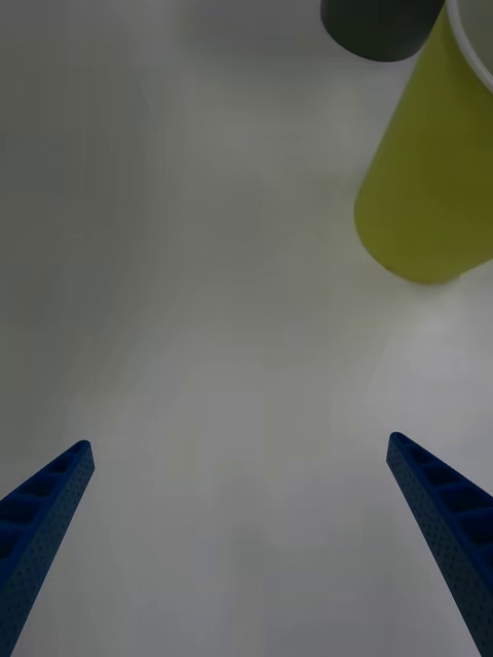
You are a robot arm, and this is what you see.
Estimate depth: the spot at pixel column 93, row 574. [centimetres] 31.2
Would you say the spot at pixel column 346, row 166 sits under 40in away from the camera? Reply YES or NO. YES.
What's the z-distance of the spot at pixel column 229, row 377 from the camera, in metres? 0.387
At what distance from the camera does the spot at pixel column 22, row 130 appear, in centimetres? 41.6
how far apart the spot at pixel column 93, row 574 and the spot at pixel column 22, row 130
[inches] 16.9
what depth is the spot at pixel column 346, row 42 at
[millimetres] 535
